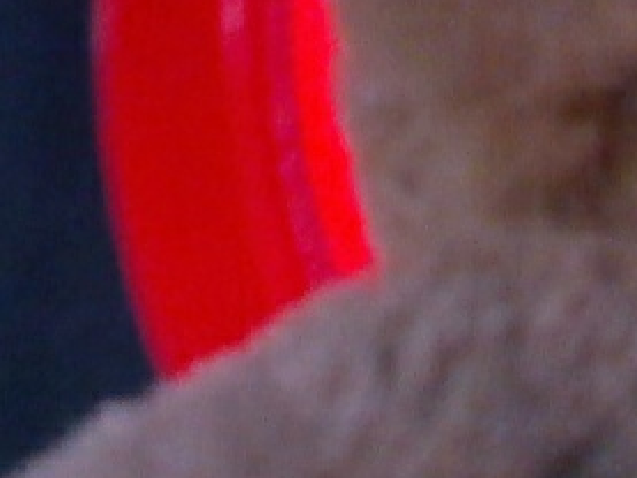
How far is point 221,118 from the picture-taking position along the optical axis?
5.26 inches

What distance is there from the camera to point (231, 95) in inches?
5.26

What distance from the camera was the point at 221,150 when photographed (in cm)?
13.4

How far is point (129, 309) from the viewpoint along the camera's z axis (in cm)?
22.8

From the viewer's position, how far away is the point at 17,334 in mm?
227

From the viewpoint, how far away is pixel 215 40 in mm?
133
